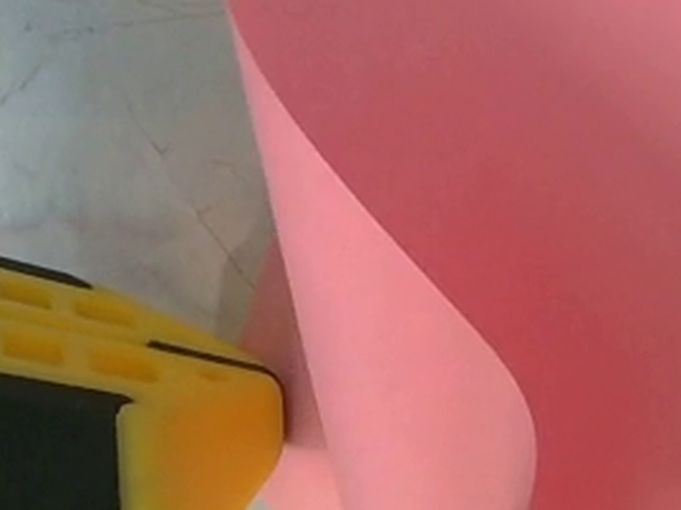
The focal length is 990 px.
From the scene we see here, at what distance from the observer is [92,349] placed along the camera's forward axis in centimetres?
14.5

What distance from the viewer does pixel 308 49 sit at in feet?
0.50

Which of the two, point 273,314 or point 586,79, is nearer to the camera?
point 586,79

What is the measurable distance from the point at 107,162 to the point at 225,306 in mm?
41

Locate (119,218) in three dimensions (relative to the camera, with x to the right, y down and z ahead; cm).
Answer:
(-4.0, -0.7, 19.5)

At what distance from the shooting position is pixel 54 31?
8.02 inches

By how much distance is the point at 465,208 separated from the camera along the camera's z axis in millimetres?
132

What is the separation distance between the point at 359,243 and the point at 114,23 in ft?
0.24

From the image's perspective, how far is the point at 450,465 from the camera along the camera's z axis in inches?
5.46

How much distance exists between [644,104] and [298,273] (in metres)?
0.07

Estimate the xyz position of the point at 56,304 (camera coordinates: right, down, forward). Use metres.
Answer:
(-0.042, 0.007, 0.160)

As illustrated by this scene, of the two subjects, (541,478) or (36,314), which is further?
(36,314)

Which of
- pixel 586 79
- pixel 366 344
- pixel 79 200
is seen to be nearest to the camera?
pixel 586 79

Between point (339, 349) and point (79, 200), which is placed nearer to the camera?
point (339, 349)

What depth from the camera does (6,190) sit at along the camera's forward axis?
0.23 m

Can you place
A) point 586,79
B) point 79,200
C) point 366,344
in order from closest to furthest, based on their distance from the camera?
1. point 586,79
2. point 366,344
3. point 79,200

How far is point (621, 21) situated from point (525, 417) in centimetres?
5.2

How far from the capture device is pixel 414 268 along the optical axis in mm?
139

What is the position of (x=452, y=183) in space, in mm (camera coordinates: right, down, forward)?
(15, -10, 133)

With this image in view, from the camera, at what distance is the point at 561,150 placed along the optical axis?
12.0 centimetres

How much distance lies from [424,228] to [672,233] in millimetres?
38

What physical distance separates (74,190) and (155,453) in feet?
0.28

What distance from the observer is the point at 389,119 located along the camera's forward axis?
0.14 meters
